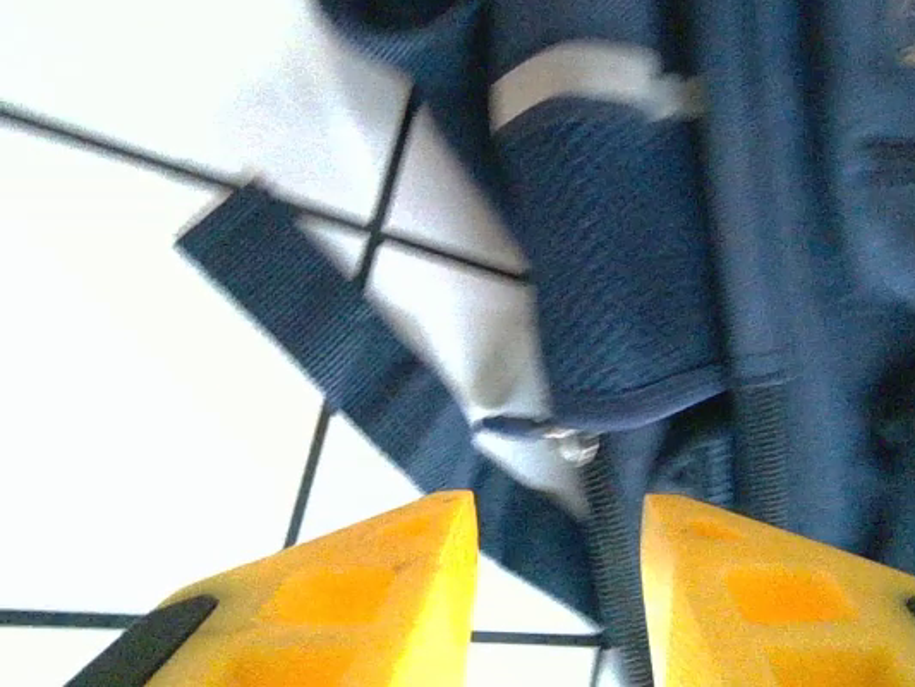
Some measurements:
If a wipe transition reveals the image starting from the left edge, is the gripper revealed after or before the wider loose strap seen at (328,325)?

After

In a horizontally flipped print of this photo, which half, left or right, should you tell a friend to check for the part of the bag seen at (756,208)?

Left

